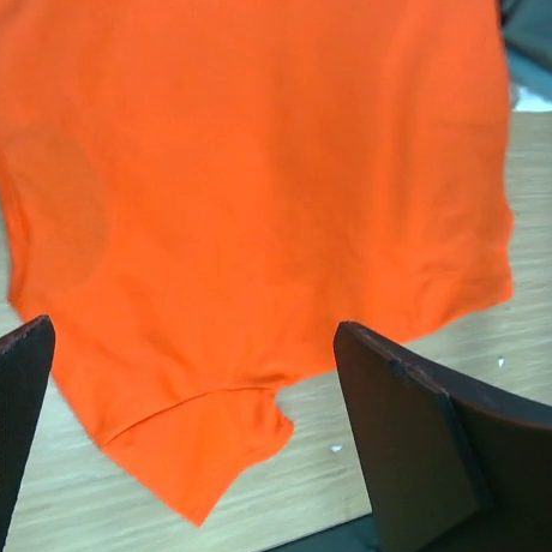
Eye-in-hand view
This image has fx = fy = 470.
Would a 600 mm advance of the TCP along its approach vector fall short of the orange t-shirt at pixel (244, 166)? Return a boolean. False
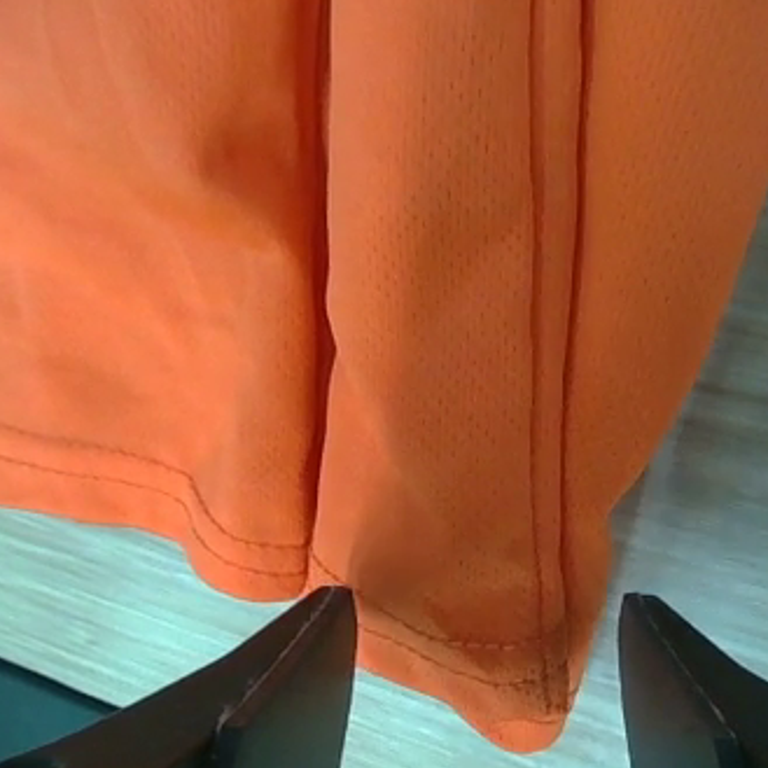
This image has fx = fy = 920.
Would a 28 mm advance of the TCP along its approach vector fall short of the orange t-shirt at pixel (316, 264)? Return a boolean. True
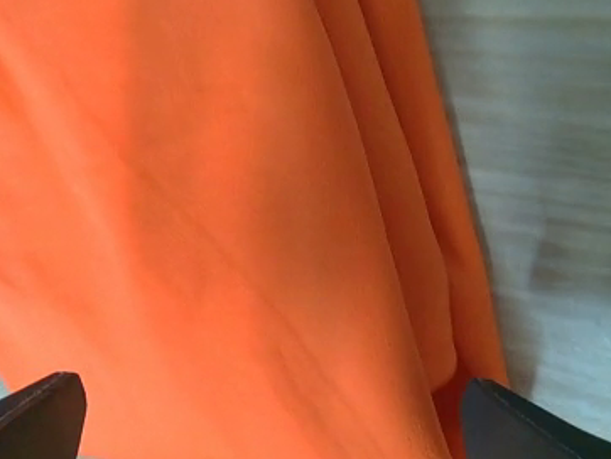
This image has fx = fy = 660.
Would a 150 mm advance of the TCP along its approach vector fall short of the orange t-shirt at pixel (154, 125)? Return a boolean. False
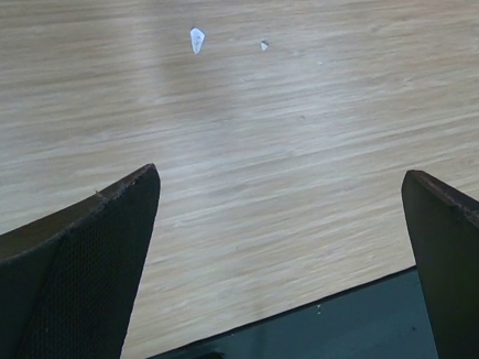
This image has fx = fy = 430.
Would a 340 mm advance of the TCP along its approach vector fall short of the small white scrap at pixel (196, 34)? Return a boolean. False
